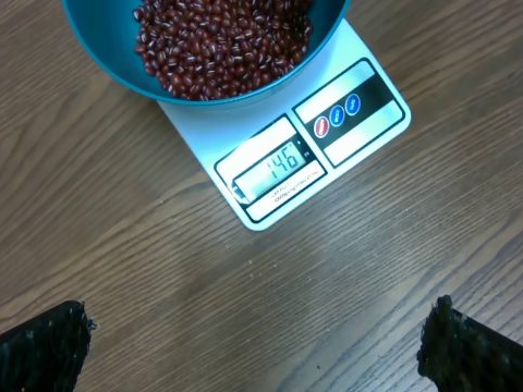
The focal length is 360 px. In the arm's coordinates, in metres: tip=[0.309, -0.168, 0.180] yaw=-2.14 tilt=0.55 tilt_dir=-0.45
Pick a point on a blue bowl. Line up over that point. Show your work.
Blue bowl: pixel (104, 25)
Where the gripper would land: (277, 259)
Gap right in the picture ~ -0.110 m
Gap up in the picture ~ 0.153 m
Picture right, in the arm's axes = (cos(yaw), sin(yaw)) = (cos(-2.14), sin(-2.14)) = (-0.539, -0.842)
Picture up, in the arm's axes = (-sin(yaw), cos(yaw)) = (0.842, -0.539)
Move = gap right * picture right + gap up * picture up = -0.110 * (-0.539, -0.842) + 0.153 * (0.842, -0.539) = (0.188, 0.010) m
New position = tip + move = (0.309, -0.168) + (0.188, 0.010) = (0.497, -0.158) m
Distance to move = sqrt(0.188**2 + 0.010**2) = 0.188 m
Lined up before the move (within 0.02 m)? 0.188 >= 0.02, so no
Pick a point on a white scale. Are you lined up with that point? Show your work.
White scale: pixel (278, 145)
Where the gripper would land: (277, 259)
Gap right in the picture ~ 0.001 m
Gap up in the picture ~ 0.087 m
Picture right, in the arm's axes = (cos(yaw), sin(yaw)) = (cos(-2.14), sin(-2.14)) = (-0.539, -0.842)
Picture up, in the arm's axes = (-sin(yaw), cos(yaw)) = (0.842, -0.539)
Move = gap right * picture right + gap up * picture up = 0.001 * (-0.539, -0.842) + 0.087 * (0.842, -0.539) = (0.073, -0.048) m
New position = tip + move = (0.309, -0.168) + (0.073, -0.048) = (0.382, -0.216) m
Distance to move = sqrt(0.073**2 + (-0.048)**2) = 0.087 m
Lined up (within 0.02 m)? 0.087 >= 0.02, so no
